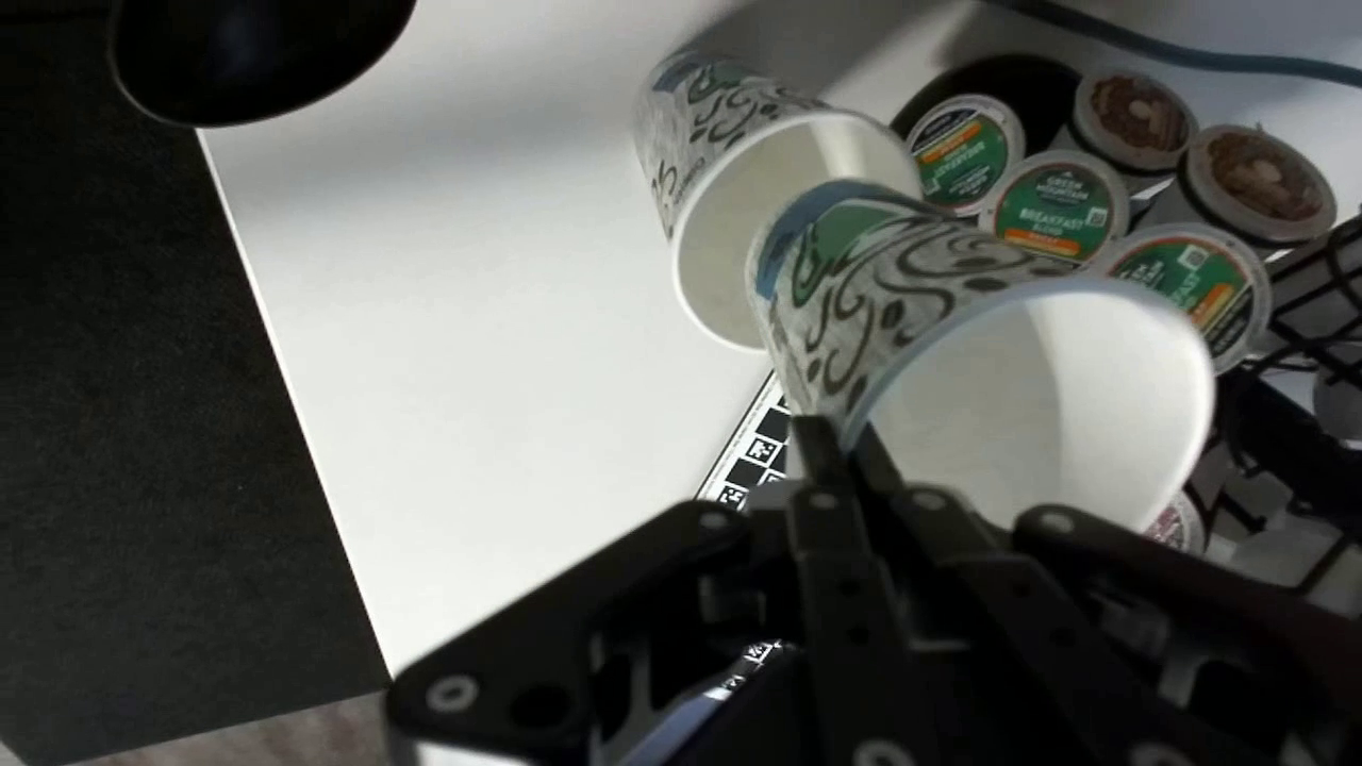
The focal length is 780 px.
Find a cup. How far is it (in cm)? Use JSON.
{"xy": [1018, 370], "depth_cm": 19.8}
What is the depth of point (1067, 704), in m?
0.076
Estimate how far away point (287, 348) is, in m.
0.357
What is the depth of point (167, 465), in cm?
145.4
